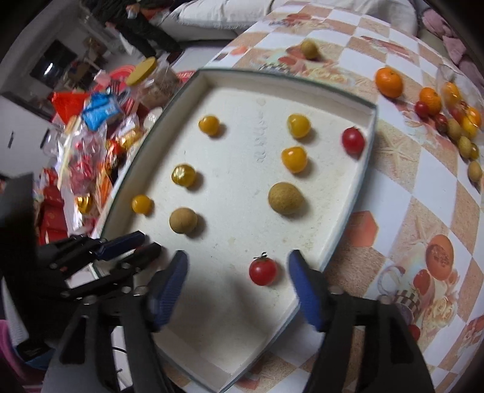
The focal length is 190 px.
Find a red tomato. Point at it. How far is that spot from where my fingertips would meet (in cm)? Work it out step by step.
Where the fingertips would meet: at (239, 257), depth ~ 12.9 cm
Red tomato: at (263, 271), depth ~ 12.6 cm
Ahead = object depth - fingertip depth = 12.6 - 12.9 = -0.3 cm
Right of the fingertips ~ 1.7 cm
Down from the fingertips ~ 1.0 cm
Straight-line distance = sqrt(ahead**2 + right**2 + down**2) = sqrt((-0.3)**2 + 1.7**2 + 1.0**2) = 2.0 cm
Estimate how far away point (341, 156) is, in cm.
14.3
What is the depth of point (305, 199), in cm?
14.6
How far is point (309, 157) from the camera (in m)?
0.152
